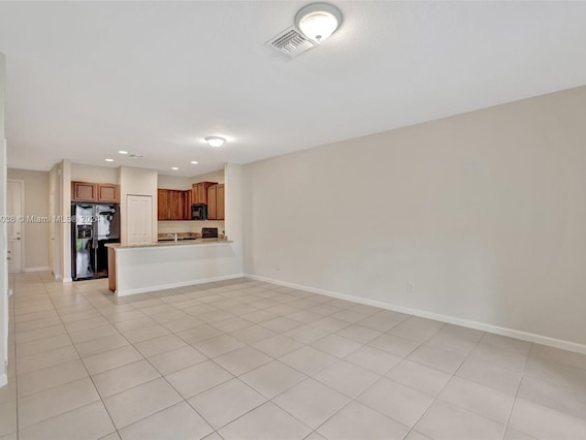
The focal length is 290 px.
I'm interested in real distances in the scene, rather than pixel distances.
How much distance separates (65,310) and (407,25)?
5496mm

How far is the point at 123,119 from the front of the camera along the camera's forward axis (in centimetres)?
382

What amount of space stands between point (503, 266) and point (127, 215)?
24.6 ft

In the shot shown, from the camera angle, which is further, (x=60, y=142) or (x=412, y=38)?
(x=60, y=142)

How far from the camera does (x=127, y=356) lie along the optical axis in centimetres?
287

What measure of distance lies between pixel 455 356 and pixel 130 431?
2.81 meters

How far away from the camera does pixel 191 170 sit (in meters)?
7.84

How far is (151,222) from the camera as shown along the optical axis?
743cm

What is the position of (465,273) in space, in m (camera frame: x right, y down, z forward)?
(2.16, 0.66, 3.56)

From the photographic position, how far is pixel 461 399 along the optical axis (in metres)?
2.15

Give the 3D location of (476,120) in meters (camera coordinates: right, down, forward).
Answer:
(2.26, -1.23, 3.50)

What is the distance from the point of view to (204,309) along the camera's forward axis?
4386mm

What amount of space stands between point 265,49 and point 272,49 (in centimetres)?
6

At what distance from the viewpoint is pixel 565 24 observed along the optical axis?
1.97 metres

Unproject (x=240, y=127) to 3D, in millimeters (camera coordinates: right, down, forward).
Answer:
(-746, -1332, 4171)

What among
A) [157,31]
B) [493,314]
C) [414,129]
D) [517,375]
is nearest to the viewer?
[157,31]

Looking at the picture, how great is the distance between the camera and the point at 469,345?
3058mm

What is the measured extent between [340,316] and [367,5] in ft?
11.5

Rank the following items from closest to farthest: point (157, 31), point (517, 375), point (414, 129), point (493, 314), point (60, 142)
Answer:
point (157, 31), point (517, 375), point (493, 314), point (414, 129), point (60, 142)

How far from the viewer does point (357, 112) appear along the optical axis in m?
3.59

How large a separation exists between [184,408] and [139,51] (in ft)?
8.95

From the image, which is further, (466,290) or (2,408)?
(466,290)

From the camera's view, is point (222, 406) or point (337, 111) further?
point (337, 111)
